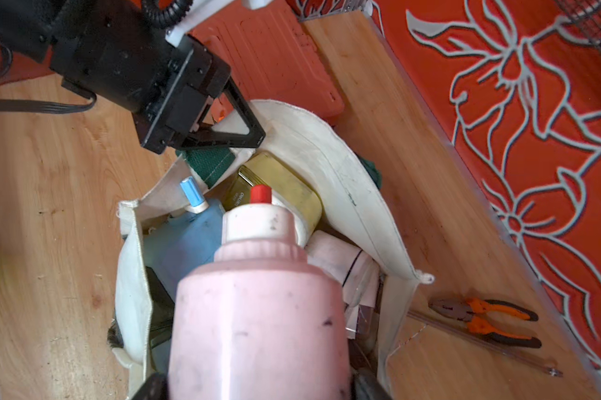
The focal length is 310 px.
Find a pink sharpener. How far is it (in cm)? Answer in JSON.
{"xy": [253, 324], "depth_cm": 7.6}
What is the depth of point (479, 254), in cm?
48.6
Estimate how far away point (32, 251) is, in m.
0.407
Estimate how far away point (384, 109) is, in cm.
56.0
